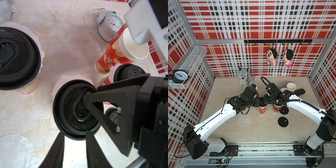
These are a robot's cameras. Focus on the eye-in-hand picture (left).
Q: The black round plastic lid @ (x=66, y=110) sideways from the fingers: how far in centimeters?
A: left 1.1
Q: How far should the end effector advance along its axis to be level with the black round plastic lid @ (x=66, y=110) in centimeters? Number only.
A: 4.3
